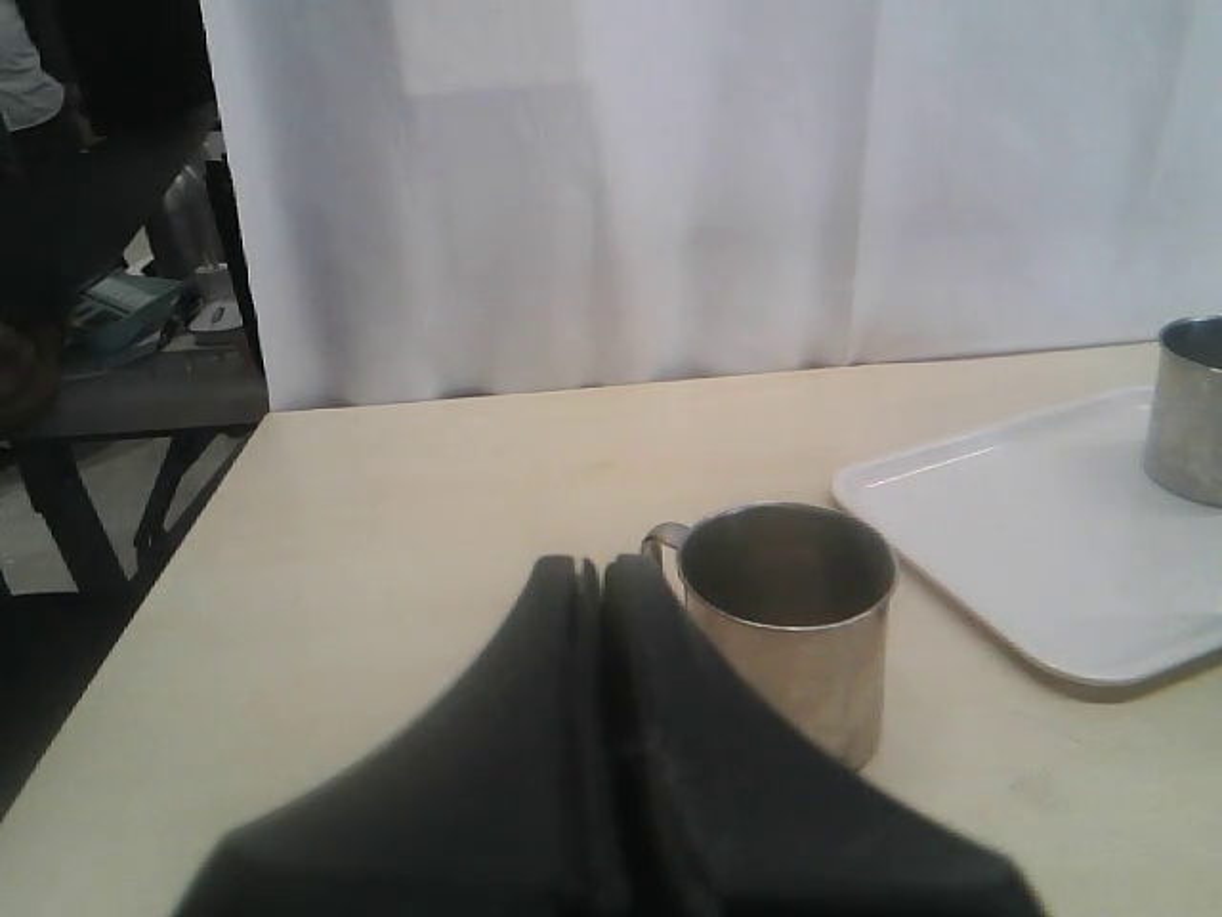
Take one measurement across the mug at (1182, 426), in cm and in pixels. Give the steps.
True size ≈ 9.6 cm
Endpoints: (1182, 319), (1182, 495)
Apparent size = 495 - 319 = 176 px
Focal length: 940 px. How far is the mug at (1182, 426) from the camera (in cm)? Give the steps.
Distance = focal length × true size / apparent size = 940 × 9.6 / 176 = 51.3 cm
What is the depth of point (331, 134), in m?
0.596
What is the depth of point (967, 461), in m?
0.553
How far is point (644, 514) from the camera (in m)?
0.534
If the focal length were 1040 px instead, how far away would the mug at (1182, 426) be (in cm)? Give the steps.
Distance = focal length × true size / apparent size = 1040 × 9.6 / 176 = 56.7 cm
